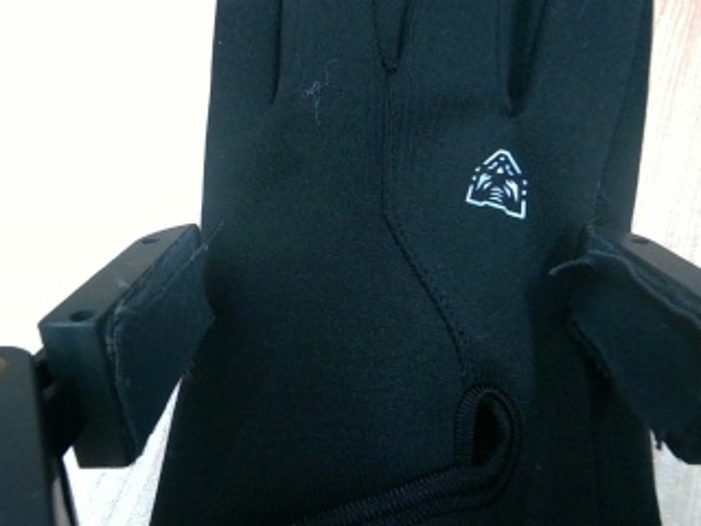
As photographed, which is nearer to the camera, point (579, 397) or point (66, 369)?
point (66, 369)

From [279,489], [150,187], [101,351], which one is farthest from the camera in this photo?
[150,187]

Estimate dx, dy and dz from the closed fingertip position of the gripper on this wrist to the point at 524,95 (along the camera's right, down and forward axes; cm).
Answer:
(3.0, -4.2, 0.0)

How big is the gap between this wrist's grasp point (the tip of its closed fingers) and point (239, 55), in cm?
6.4

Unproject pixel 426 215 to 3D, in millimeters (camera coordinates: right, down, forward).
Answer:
(16, -10, 103)

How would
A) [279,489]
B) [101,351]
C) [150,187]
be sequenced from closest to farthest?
[101,351] → [279,489] → [150,187]

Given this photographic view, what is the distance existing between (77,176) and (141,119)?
21 mm

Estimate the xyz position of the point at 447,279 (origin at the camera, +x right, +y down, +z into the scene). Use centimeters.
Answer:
(2.1, 0.3, 10.0)

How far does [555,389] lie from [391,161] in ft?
0.194

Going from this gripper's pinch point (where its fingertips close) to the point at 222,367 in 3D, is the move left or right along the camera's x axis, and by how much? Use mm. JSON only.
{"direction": "left", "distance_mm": 38}

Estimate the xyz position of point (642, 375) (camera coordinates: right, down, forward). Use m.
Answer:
(0.050, 0.019, 0.080)

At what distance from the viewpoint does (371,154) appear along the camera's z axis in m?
0.106

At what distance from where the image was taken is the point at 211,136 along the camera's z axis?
0.111m

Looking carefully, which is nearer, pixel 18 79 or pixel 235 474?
pixel 235 474

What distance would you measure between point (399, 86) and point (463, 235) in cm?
3.8

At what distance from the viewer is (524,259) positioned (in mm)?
103

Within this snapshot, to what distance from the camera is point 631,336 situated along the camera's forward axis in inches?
3.23

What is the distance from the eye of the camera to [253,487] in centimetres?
9.1

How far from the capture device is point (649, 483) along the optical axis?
92mm

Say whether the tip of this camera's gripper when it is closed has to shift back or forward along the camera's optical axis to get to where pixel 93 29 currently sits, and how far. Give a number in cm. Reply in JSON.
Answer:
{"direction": "forward", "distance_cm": 2.0}

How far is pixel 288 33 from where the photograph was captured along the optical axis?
11.4 cm

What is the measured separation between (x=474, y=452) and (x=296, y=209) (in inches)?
2.46

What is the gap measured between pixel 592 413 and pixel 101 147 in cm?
13.0

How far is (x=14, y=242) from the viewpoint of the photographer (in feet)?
0.377

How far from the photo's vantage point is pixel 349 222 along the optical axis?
10.4 centimetres

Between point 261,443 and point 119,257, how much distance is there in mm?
44
